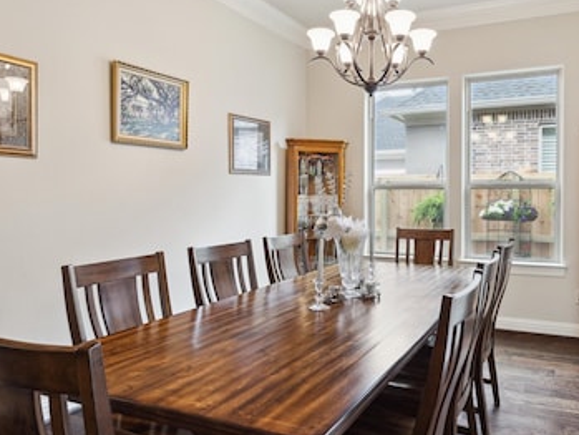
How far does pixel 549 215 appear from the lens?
13.5ft

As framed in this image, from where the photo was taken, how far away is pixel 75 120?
3083 mm

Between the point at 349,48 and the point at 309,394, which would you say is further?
the point at 349,48

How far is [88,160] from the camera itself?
10.4ft

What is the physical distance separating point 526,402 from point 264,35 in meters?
3.74

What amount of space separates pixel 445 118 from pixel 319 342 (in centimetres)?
345

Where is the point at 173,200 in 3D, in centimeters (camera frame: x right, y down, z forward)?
(-82, -14, 375)

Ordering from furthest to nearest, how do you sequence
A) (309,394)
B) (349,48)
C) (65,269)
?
(349,48)
(65,269)
(309,394)

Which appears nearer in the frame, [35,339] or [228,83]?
[35,339]

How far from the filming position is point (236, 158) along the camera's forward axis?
434 centimetres

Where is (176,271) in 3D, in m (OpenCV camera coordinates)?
(-0.80, 0.39, 3.83)

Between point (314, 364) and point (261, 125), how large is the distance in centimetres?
336

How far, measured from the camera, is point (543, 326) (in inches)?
160

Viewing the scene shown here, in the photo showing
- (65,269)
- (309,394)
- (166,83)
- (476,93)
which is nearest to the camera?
(309,394)

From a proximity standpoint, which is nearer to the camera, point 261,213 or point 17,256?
point 17,256

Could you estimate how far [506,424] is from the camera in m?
2.57

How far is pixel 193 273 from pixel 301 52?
3400 mm

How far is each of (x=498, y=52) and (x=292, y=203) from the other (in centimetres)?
244

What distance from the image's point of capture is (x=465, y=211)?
14.7ft

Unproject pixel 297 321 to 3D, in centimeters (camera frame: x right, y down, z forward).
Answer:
(5, 41, 200)

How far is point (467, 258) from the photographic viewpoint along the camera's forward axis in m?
4.46

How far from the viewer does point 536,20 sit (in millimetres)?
3949

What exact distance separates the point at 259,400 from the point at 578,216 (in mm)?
3678
